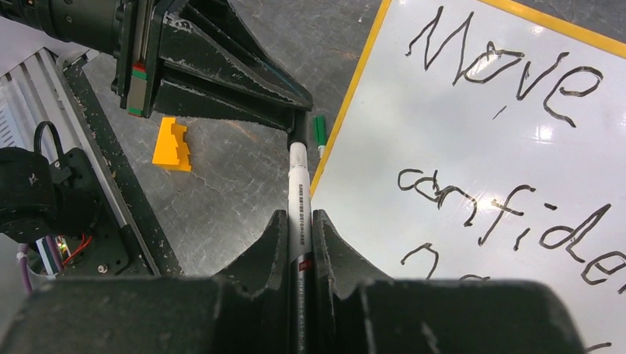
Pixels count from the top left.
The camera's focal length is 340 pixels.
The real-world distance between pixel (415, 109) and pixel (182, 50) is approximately 16.3 cm.
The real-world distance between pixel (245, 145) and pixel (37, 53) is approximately 42.5 cm.
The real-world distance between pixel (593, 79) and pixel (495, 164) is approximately 7.0 cm.
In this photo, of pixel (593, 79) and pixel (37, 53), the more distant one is pixel (37, 53).
